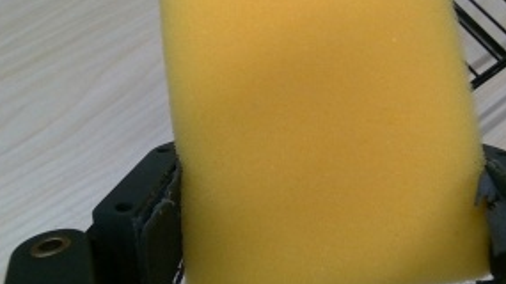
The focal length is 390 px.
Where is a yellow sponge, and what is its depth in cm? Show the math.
Pixel: (327, 141)
Edge pixels: (174, 125), (470, 97)
Size in pixels = √((470 - 174)² + (125 - 97)²) = 297 px
Actual size ≈ 6.9 cm
Distance from the camera = focal length · actual size / size in pixels = 390 · 6.9 / 297 = 9.1 cm
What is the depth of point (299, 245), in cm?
8.5
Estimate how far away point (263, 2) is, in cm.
8.9
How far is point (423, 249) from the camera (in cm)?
8.4
